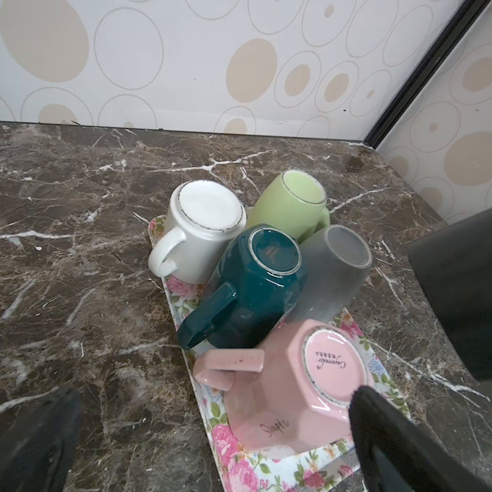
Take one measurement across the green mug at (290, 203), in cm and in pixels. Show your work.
True span ≈ 8.1 cm
Edge pixels: (260, 196), (330, 214)
Span in the image = sqrt((330 - 260)^2 + (214 - 196)^2) = 72 px
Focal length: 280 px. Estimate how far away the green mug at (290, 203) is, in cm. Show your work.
Distance from the camera = focal length * true span / span in the image = 280 * 8.1 / 72 = 31.5 cm
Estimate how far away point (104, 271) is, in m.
0.302
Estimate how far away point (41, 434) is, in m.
0.074
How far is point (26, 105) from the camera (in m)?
0.422
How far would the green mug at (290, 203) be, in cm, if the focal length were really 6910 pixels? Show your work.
Distance from the camera = focal length * true span / span in the image = 6910 * 8.1 / 72 = 777.4 cm
